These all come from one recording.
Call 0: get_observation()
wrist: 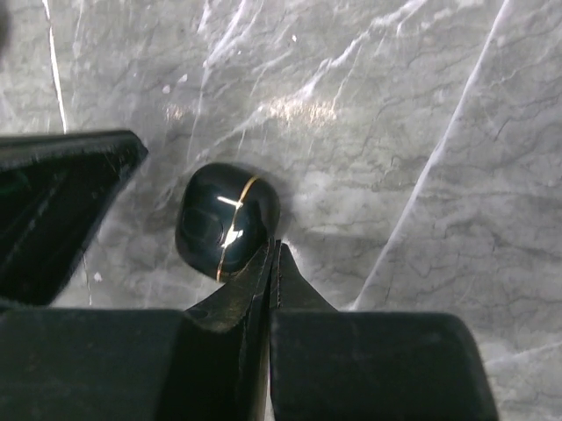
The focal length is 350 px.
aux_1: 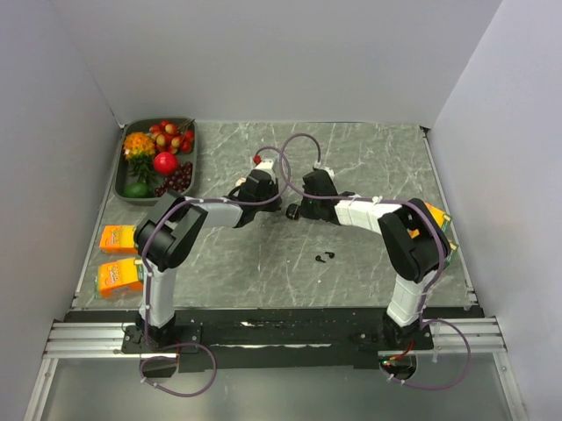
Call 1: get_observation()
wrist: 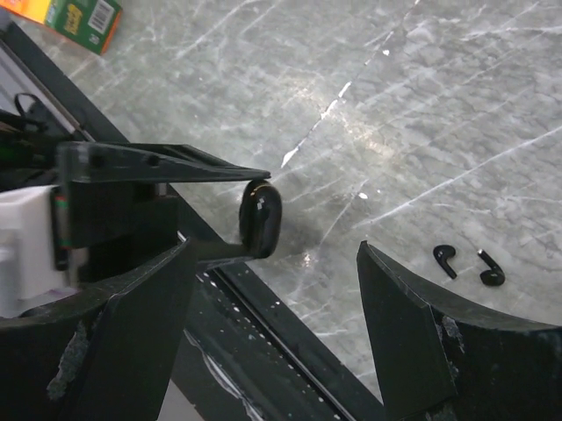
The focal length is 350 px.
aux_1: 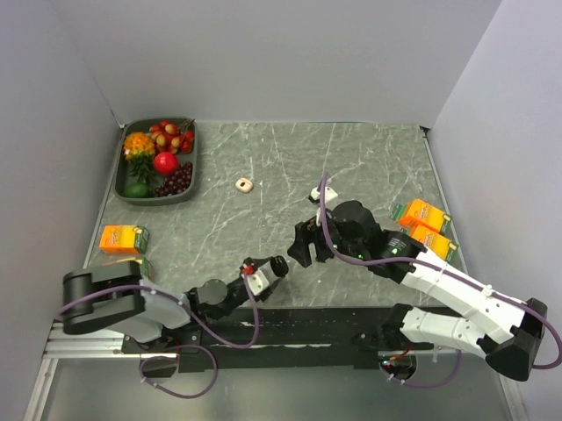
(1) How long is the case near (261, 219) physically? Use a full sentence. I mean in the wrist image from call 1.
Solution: The estimate for the length of the case near (261, 219) is 5.5 cm.
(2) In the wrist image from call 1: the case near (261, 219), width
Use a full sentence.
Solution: The width across the case near (261, 219) works out to 3.1 cm.
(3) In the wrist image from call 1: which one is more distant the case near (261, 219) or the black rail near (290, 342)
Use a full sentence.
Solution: Of the case near (261, 219) and the black rail near (290, 342), the one sitting further away is the black rail.
